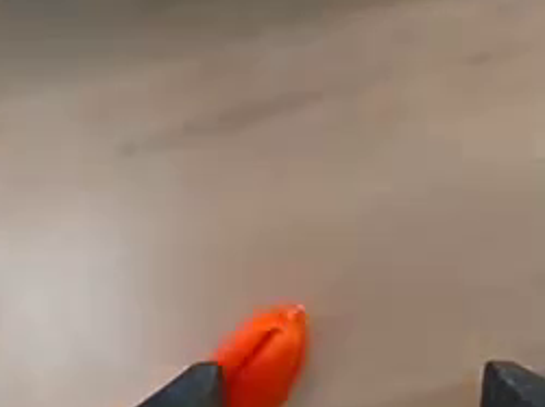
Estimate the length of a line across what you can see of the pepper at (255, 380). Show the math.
Actual size ≈ 1.5 cm
Endpoints: (216, 350), (284, 403)
Size in the image = sqrt((284 - 216)^2 + (403 - 350)^2) = 86 px
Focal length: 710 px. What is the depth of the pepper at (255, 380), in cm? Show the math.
Distance from the camera = focal length * actual size / size in the image = 710 * 1.5 / 86 = 12.4 cm
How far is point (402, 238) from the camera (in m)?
0.113
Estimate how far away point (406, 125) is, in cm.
10.9
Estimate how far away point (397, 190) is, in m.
0.111
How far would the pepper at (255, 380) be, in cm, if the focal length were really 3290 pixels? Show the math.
Distance from the camera = focal length * actual size / size in the image = 3290 * 1.5 / 86 = 57.4 cm
